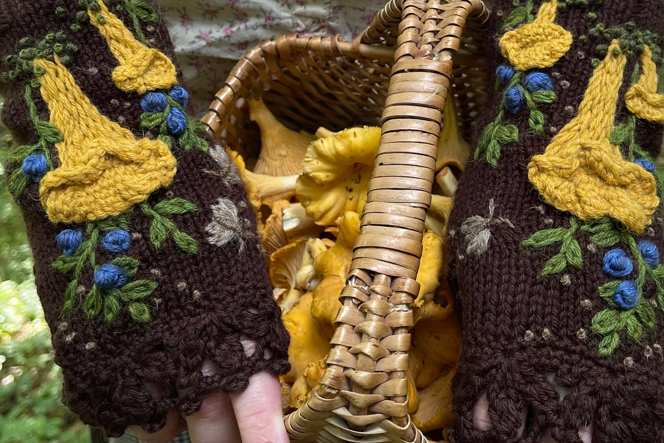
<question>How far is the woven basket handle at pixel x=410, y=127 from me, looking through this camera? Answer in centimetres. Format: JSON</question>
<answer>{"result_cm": 36.3}</answer>
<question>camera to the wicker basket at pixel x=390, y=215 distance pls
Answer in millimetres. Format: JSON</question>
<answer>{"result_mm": 343}</answer>
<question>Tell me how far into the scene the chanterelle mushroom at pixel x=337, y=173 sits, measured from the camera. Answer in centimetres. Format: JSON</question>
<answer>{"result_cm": 41.3}</answer>
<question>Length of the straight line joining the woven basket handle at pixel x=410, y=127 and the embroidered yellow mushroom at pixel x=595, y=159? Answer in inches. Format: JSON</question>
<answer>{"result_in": 2.8}</answer>
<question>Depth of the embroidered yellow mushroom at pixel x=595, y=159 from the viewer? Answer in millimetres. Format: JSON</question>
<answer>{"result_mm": 341}</answer>
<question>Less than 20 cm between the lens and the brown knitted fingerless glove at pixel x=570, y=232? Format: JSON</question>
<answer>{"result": false}</answer>
